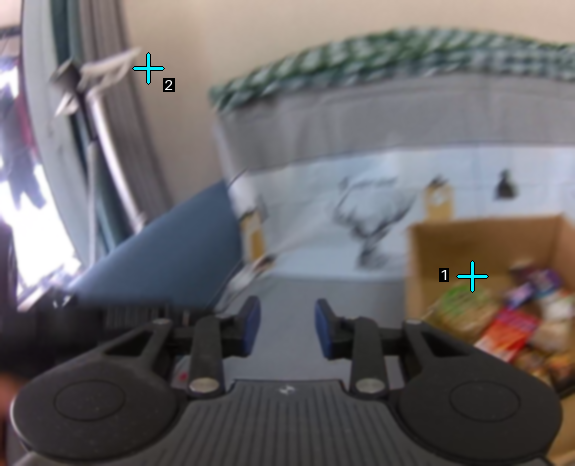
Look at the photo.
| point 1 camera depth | 37.8 centimetres |
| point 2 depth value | 85.2 centimetres |
